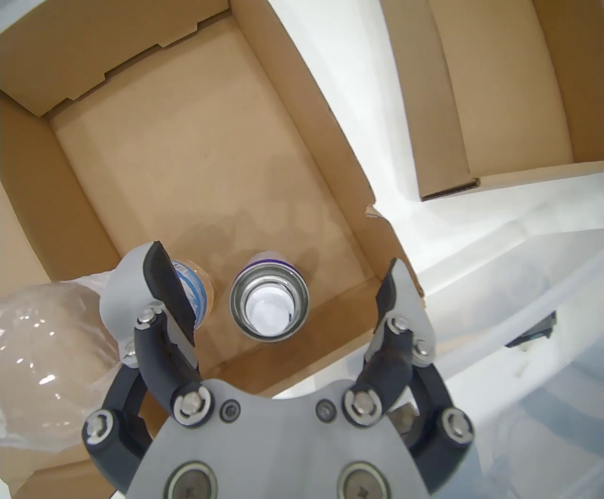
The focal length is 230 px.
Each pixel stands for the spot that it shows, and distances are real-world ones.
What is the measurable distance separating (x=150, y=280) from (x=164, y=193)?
13.8cm

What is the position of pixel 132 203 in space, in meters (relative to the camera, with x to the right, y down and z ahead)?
(-0.141, -0.044, 0.204)

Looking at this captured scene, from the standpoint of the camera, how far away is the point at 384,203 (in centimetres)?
21.7

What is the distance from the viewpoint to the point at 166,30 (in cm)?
18.3

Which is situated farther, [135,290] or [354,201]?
[354,201]

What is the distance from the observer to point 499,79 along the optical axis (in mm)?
213

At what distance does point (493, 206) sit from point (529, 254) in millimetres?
69

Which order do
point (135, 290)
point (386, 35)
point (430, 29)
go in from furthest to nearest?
point (386, 35), point (430, 29), point (135, 290)

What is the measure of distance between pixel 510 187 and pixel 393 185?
131mm

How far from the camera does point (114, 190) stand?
20.2 centimetres

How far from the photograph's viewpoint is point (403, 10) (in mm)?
173

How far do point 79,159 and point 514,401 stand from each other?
52.8 cm

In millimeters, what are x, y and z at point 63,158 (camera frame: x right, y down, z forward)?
(-206, -87, 194)

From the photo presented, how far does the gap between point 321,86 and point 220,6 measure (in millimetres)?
115

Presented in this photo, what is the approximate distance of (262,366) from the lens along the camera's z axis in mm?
180

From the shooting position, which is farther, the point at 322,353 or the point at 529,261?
the point at 529,261

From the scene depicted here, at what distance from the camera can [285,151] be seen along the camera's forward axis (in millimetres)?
207

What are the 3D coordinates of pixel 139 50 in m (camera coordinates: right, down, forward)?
(-0.131, -0.180, 0.187)

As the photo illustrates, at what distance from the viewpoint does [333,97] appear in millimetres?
209

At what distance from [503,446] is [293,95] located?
1.297 feet

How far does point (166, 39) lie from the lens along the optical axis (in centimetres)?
18.9

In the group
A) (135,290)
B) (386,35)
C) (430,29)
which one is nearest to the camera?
(135,290)

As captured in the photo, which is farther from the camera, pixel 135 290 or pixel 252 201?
pixel 252 201
